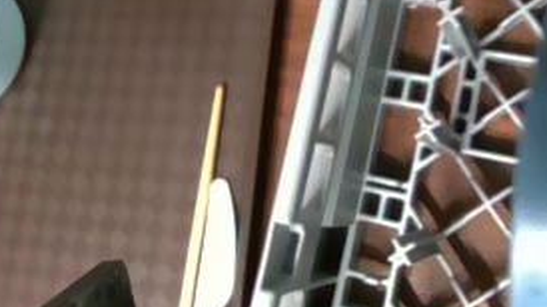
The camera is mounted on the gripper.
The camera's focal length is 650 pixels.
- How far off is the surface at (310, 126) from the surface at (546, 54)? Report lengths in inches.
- Somewhere around 5.8 in.
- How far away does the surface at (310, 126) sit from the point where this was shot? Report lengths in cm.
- Roughly 29.1 cm.
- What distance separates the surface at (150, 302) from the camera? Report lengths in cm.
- 42.5 cm, roughly.
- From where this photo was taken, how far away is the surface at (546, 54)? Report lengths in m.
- 0.154 m.
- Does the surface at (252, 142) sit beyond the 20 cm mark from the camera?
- yes
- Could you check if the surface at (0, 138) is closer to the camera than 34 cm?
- no
